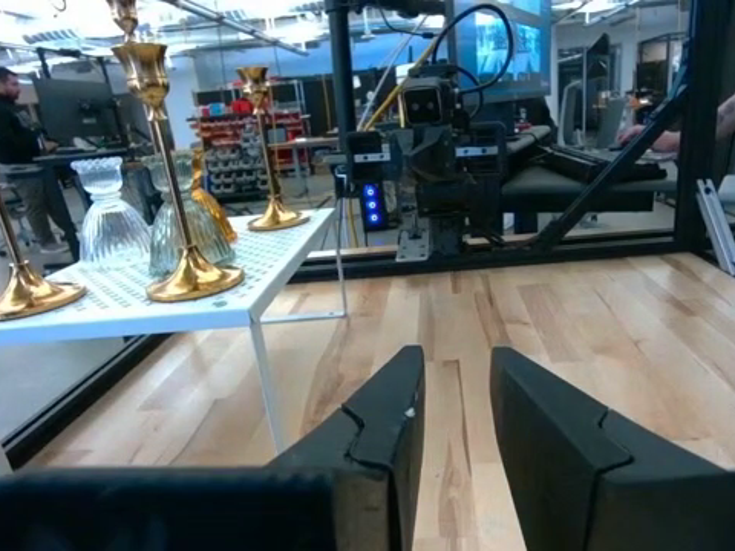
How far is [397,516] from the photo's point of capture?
0.064 m

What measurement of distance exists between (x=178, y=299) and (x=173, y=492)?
1.507 ft

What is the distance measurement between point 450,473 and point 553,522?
1.133 feet

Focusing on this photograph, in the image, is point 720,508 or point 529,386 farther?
point 529,386

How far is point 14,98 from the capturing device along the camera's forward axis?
3.349 m

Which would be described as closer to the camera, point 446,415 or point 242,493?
point 242,493

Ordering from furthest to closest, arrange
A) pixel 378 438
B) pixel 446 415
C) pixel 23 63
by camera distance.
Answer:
pixel 23 63 > pixel 446 415 > pixel 378 438

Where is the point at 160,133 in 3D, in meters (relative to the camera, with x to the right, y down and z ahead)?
(-0.172, -0.118, 0.430)

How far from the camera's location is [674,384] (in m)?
0.446

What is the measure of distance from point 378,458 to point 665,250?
2.732 feet

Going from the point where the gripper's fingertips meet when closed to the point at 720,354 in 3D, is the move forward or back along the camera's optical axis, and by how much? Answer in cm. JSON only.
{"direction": "forward", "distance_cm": 37.0}

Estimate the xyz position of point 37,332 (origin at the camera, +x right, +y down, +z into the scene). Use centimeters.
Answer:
(-28.5, 5.0, 45.5)

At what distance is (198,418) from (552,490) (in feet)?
1.665

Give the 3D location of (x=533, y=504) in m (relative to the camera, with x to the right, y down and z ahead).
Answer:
(0.027, 0.037, 0.077)

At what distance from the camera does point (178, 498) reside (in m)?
0.037

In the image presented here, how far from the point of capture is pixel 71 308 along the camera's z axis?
477 mm

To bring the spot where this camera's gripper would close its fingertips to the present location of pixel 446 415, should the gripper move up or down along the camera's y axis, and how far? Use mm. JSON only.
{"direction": "down", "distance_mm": 111}

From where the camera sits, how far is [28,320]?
1.517 feet

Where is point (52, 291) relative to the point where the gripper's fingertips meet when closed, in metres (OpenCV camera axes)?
(-0.320, -0.004, 0.393)

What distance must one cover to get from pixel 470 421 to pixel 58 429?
42.2 centimetres

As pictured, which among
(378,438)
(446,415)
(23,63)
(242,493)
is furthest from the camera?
(23,63)

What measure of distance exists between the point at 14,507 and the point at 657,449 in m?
0.067

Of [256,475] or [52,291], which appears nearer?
[256,475]

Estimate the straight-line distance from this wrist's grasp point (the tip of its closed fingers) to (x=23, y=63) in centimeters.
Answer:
432.3

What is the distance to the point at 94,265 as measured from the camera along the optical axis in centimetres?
60.0

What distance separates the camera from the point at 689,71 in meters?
0.641

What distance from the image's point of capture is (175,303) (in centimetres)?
46.3
